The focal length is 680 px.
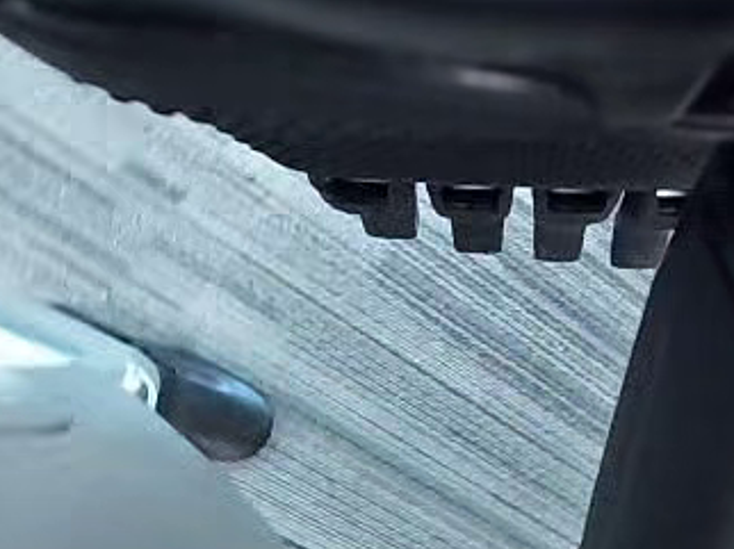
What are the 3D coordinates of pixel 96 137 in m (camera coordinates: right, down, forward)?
(-0.200, -0.103, 0.604)

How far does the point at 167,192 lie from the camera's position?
23.91 inches

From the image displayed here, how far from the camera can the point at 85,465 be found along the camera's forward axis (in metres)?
0.233

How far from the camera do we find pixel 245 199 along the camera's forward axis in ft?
2.013

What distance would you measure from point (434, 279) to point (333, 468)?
187 millimetres

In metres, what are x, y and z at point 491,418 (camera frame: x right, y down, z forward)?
(0.113, 0.134, 0.619)

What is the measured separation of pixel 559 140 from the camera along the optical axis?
0.198ft

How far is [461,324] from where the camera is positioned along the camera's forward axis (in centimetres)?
62.5

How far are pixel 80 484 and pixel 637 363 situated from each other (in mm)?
197

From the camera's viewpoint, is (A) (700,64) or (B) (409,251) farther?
(B) (409,251)

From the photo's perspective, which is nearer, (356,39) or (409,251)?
(356,39)

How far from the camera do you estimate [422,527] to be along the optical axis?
601 mm

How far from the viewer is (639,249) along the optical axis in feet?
0.356

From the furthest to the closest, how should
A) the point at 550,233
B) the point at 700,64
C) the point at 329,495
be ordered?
the point at 329,495 > the point at 550,233 > the point at 700,64

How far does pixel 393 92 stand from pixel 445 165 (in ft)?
0.076

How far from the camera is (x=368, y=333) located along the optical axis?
615 mm

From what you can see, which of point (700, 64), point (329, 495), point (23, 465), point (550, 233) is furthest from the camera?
point (329, 495)

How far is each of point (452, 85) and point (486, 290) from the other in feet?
1.925

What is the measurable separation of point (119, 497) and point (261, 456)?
1.270 ft

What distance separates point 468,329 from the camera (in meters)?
0.626

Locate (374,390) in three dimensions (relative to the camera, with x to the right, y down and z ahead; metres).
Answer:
(0.008, 0.103, 0.610)

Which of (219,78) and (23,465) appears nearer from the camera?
(219,78)

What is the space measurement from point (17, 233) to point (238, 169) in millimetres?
162
